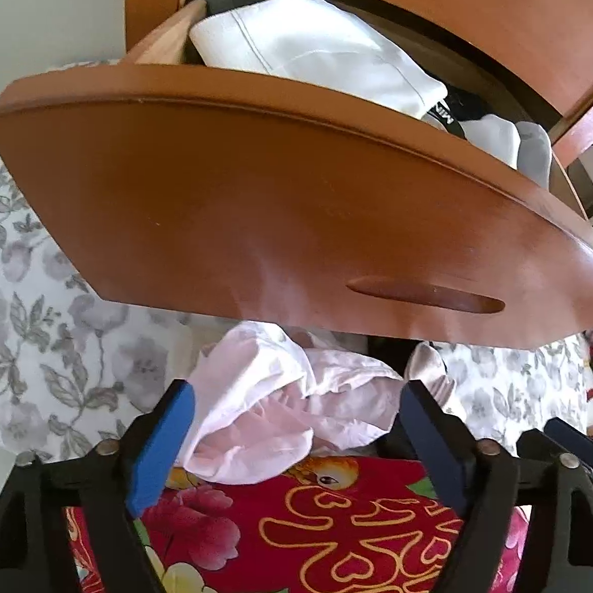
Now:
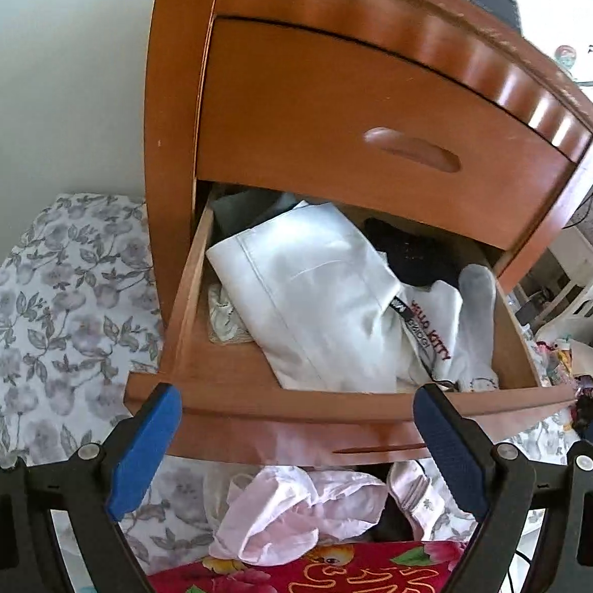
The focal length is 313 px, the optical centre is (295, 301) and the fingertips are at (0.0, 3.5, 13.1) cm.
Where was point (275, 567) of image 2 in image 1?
[242, 487]
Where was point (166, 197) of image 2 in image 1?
out of view
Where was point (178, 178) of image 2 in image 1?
out of view
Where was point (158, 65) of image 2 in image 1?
out of view
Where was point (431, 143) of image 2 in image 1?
out of view
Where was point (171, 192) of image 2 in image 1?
out of view
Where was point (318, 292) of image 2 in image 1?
[336, 70]
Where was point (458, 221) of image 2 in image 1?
[514, 55]
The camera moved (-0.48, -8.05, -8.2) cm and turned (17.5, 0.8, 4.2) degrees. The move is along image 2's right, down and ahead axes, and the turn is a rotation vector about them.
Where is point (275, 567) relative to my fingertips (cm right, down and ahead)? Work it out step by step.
Match in image 1: (242, 487)
Lens distortion: too large to triangulate
Depth by eye ≈ 19.7 cm
Right of the camera ≈ -1.7 cm
Down from the camera ≈ 23.0 cm
From the fingertips = (right, down, depth) − fingertips = (-1.7, 23.0, 19.7) − (0.0, 3.5, 13.1) = (-1.7, 19.5, 6.6) cm
Between the fingers? no
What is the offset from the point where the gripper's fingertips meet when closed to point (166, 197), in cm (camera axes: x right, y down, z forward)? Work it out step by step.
Match in image 1: out of view, so can't triangulate
Depth by eye ≈ 26.0 cm
Right of the camera ≈ -11.8 cm
Down from the camera ≈ -9.6 cm
From the fingertips = (right, down, depth) − fingertips = (-11.8, -9.6, 26.0) − (0.0, 3.5, 13.1) = (-11.8, -13.1, 12.9) cm
Between the fingers? no
